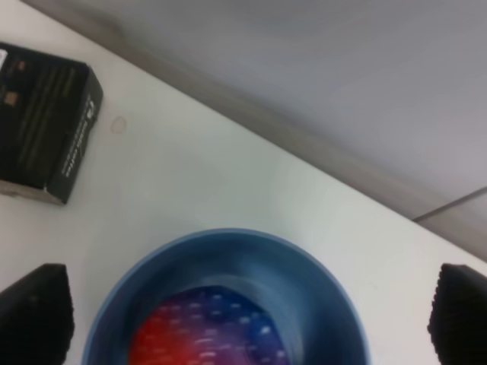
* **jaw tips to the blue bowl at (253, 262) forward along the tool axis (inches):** 3.8
